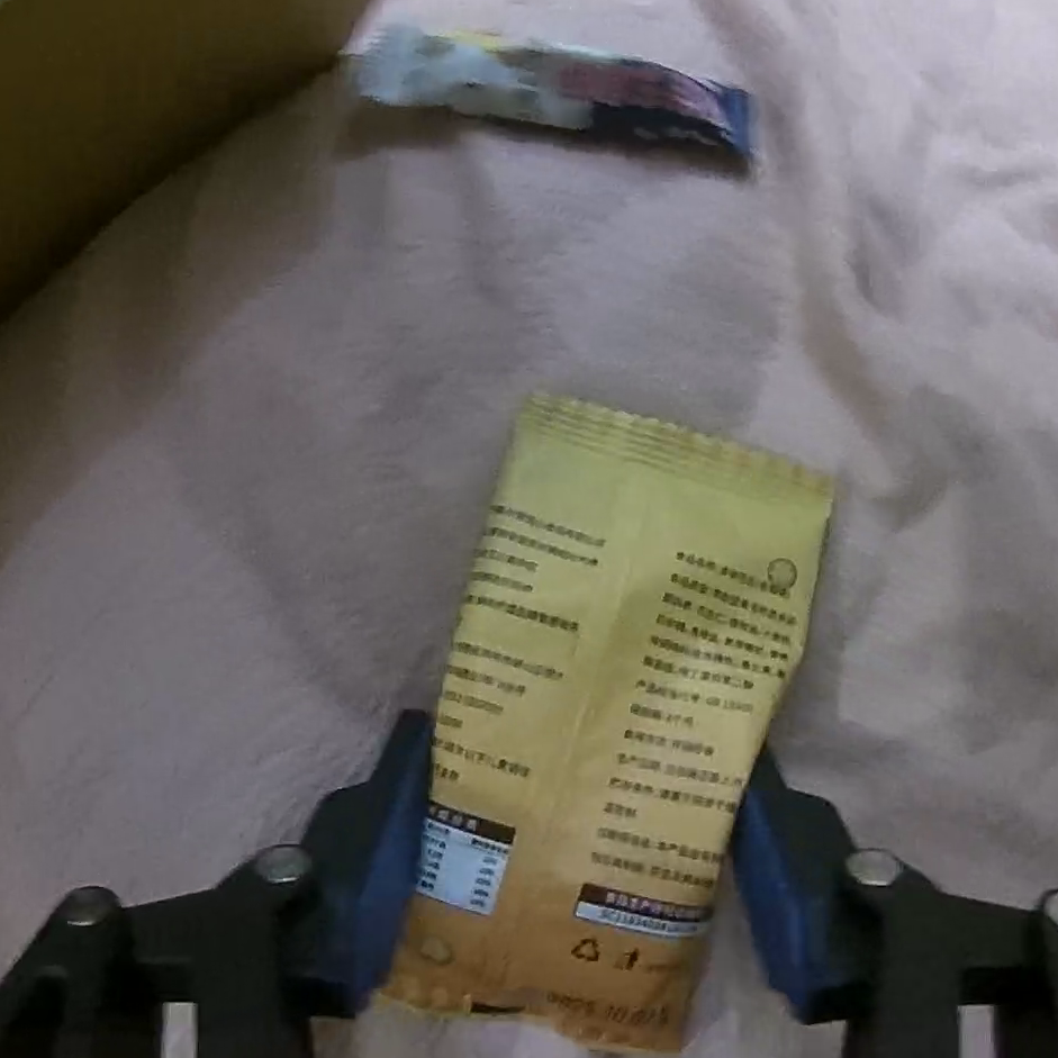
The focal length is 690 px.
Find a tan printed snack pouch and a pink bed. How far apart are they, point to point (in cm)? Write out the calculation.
Tan printed snack pouch: pixel (630, 702), depth ≈ 9.8 cm
Pink bed: pixel (120, 625), depth ≈ 8.7 cm
Gap across the image ≈ 7.6 cm
Depth gap = 9.8 − 8.7 = 1.1 cm
Straight-line distance = √(gap across the image² + depth gap²) = √(7.6² + 1.1²) = 7.7 cm
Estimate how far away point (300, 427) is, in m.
0.10
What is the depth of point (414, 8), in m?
0.12
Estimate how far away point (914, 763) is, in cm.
11.4
